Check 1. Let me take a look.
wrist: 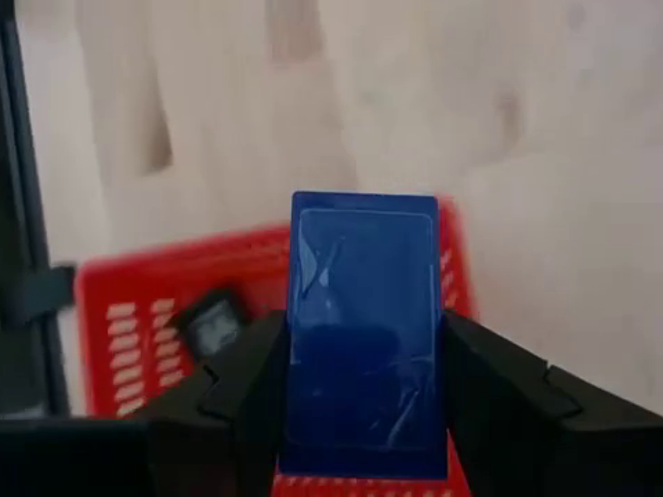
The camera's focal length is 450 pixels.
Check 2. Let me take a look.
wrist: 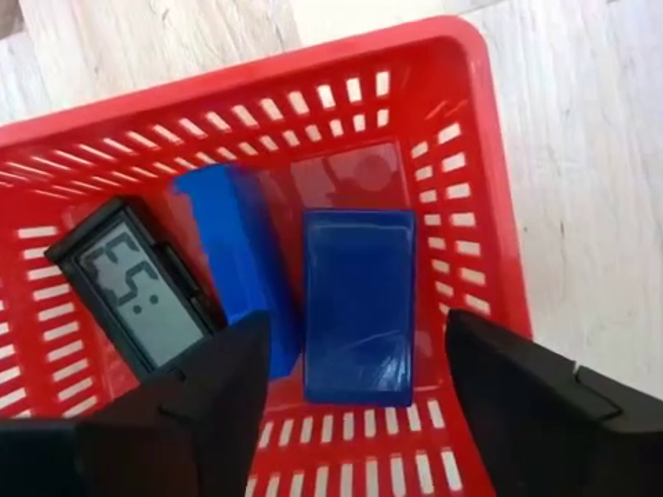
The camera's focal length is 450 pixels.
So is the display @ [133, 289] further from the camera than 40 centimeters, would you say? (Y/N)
N
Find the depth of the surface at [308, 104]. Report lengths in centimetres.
approx. 12.1 centimeters
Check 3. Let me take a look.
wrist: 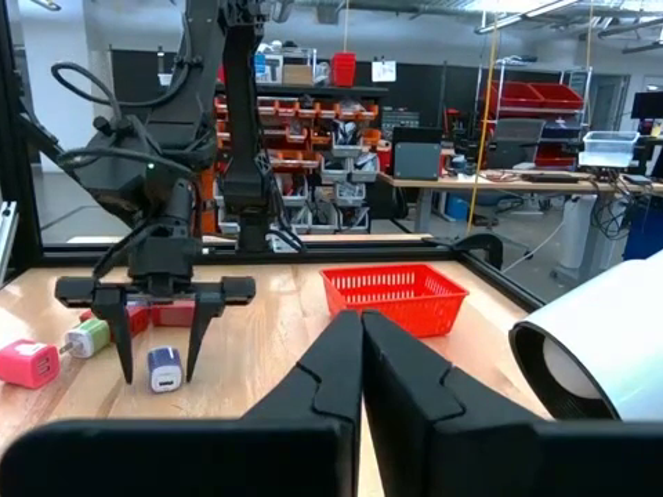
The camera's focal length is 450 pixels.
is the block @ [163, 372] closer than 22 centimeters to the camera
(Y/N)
N
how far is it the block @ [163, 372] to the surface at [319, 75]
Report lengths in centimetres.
approx. 232.4 centimeters
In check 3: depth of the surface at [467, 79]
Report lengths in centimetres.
approx. 433.4 centimeters
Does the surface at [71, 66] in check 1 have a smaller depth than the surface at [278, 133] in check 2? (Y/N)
N
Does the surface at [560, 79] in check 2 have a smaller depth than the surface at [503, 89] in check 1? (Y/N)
Y
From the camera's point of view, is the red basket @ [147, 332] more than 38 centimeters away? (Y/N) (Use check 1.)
N
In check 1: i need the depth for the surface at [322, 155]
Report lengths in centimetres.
approx. 22.9 centimeters
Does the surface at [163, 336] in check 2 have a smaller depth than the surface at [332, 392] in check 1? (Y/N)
N
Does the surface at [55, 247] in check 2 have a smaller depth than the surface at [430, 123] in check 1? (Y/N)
Y
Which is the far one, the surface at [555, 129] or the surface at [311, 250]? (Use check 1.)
the surface at [555, 129]
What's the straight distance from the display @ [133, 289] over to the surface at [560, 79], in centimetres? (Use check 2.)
approx. 16.4 centimeters
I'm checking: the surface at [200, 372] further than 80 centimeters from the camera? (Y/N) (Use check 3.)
N
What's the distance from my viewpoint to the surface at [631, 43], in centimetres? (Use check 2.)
approx. 15.0 centimeters
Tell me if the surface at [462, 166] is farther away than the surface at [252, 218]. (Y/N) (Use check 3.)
Y
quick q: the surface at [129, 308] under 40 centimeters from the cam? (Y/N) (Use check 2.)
Y
